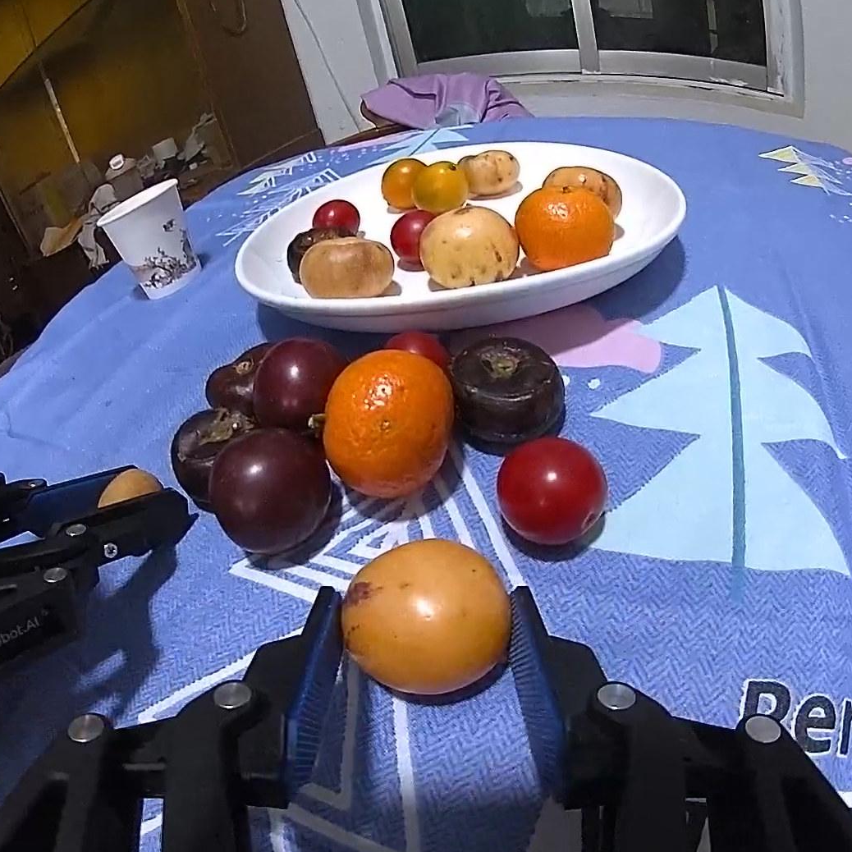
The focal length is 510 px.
**Question:** In the real world, how wide is the red tomato @ (x=551, y=490)? Use centimeters. No need to be exact.
**Answer:** 3

**Question:** Okay, the red tomato @ (x=551, y=490) versus the white dish @ (x=588, y=287): which one's closer to the camera?
**Answer:** red tomato

**Question:** Range to the bigger yellow-orange fruit @ (x=426, y=617)? Use centimeters. No need to be exact.
**Answer:** 10

